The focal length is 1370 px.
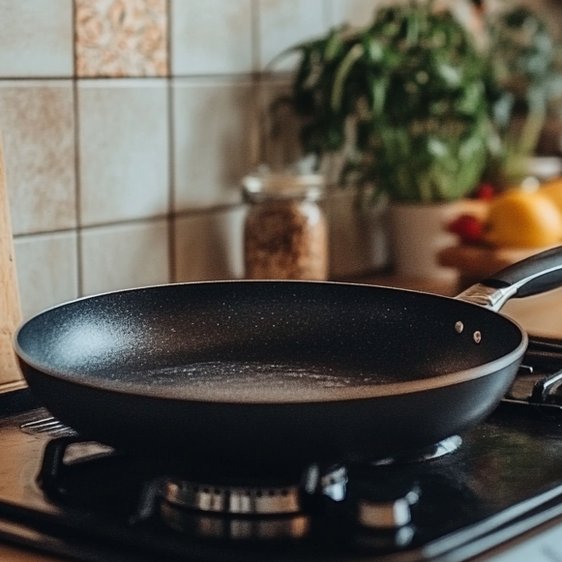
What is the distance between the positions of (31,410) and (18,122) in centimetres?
29

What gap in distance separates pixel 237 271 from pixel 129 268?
0.17 metres

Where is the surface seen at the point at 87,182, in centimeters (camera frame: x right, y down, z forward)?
(-18, -9, 130)

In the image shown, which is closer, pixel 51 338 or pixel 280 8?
pixel 51 338

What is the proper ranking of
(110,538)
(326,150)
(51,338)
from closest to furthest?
(110,538) < (51,338) < (326,150)

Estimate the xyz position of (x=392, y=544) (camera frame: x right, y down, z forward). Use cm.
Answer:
(6, 14, 71)

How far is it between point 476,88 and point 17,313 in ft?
2.16

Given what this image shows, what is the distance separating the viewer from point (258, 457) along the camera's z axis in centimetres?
75

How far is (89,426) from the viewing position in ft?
2.60

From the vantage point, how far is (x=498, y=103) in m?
1.65

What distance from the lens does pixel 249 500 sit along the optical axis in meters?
0.76

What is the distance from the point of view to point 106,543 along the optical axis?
28.8 inches

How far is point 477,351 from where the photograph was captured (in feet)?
3.23

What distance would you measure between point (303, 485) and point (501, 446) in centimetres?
21

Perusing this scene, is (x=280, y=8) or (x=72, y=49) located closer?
(x=72, y=49)

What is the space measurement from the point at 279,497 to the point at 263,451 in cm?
3

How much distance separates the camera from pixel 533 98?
67.9 inches

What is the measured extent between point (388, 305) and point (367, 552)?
386 millimetres

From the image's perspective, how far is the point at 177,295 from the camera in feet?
3.55

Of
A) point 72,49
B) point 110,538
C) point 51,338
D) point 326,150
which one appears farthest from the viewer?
point 326,150

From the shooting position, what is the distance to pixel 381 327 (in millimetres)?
1071

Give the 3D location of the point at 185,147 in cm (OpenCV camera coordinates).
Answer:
(-10, -14, 141)

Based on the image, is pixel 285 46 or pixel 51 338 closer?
pixel 51 338
